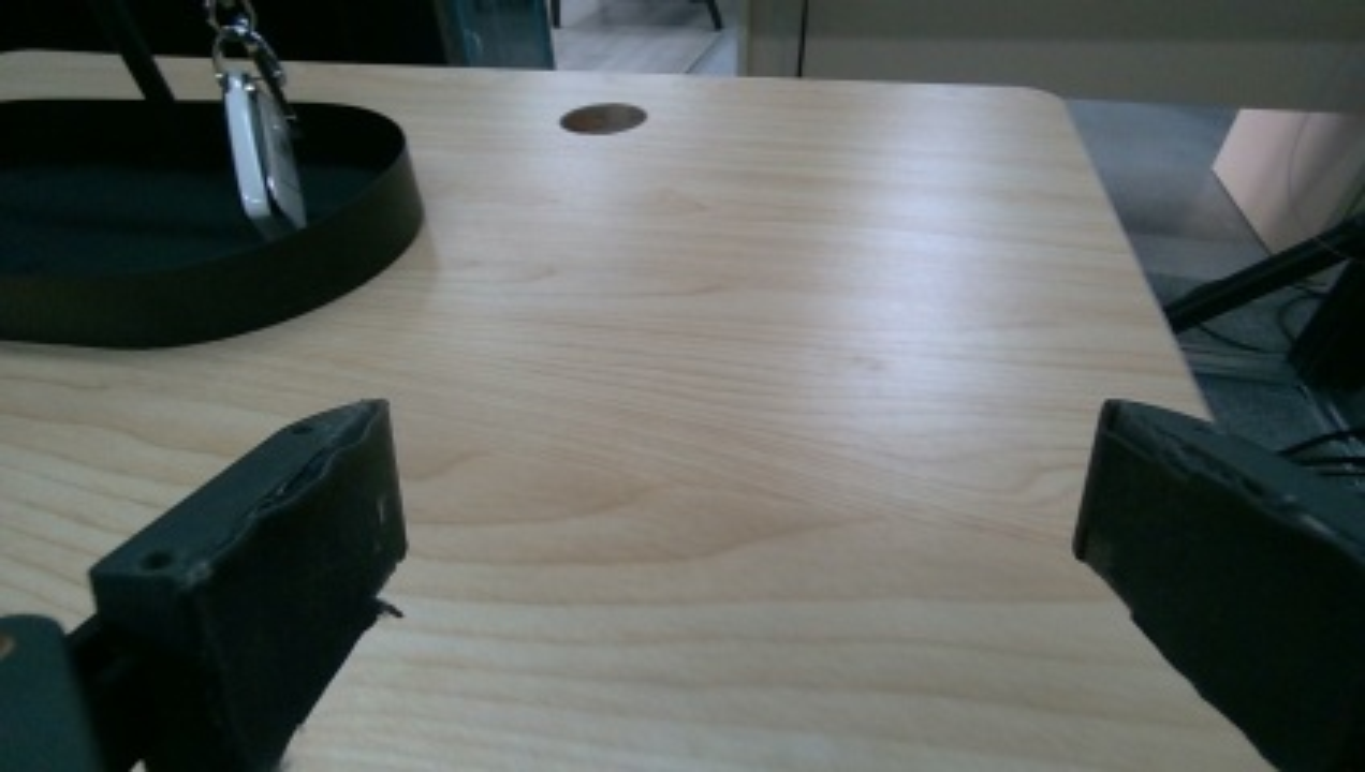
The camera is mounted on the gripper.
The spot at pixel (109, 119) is 2.4 centimeters above the table.
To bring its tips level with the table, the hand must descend 6.0 centimeters.
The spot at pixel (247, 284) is 1.9 centimeters above the table.
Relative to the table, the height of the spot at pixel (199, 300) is 1.7 centimeters.
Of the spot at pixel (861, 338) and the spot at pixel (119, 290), the spot at pixel (861, 338) is lower.
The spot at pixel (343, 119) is 2.6 centimeters above the table.
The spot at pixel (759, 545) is 0.0 centimeters above the table.
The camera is 13.8 centimeters above the table.
